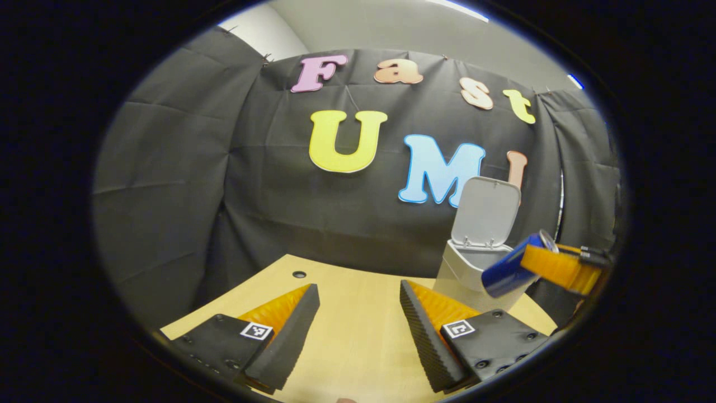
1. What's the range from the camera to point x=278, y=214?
82.5 centimetres
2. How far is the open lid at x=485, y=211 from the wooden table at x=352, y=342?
55.0 centimetres
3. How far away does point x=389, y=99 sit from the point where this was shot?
69.9 centimetres
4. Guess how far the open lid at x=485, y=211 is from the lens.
41.1 centimetres
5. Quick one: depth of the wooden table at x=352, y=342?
35.4 centimetres
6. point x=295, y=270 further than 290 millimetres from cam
Yep
